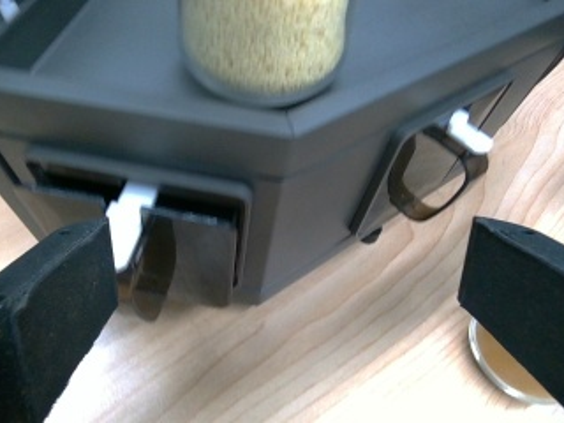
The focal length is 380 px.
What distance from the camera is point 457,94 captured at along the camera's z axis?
0.176 meters

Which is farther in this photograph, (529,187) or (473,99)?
(529,187)

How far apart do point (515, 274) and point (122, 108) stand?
11.6 cm

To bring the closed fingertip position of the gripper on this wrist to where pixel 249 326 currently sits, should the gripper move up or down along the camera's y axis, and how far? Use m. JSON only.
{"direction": "down", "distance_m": 0.065}

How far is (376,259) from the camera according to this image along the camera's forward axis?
0.282 meters

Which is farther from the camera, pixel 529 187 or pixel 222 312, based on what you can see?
pixel 529 187

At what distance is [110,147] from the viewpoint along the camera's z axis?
0.133m

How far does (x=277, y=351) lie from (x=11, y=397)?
0.187 m

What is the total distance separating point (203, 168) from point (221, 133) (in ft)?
0.062

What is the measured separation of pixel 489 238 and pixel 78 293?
9.2cm

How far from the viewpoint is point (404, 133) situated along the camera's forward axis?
16.1cm

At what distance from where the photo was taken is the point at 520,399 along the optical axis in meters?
0.233

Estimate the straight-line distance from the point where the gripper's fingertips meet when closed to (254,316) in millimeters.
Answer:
145

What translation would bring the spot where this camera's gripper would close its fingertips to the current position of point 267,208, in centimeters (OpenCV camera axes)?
(-0.6, -0.9, 3.4)

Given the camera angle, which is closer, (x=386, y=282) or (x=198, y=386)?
(x=198, y=386)

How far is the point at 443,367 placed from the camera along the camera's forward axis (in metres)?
0.245

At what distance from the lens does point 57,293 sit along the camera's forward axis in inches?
2.71

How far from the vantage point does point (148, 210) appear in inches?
5.20

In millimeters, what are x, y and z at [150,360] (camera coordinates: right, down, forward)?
(-78, 88, 219)

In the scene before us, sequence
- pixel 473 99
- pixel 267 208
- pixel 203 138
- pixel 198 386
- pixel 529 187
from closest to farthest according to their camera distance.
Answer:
pixel 203 138, pixel 267 208, pixel 473 99, pixel 198 386, pixel 529 187

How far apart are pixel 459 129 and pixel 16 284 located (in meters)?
0.176

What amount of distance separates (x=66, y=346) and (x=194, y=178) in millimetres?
75

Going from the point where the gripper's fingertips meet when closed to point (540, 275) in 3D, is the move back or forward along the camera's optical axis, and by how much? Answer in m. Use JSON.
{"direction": "back", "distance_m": 0.035}

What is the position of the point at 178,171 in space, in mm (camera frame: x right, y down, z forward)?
(-38, -14, 137)

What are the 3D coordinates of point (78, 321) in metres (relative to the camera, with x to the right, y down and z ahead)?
(-0.043, 0.023, 0.077)

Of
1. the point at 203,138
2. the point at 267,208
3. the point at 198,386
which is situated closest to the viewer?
the point at 203,138

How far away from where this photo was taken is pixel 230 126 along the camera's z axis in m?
0.119
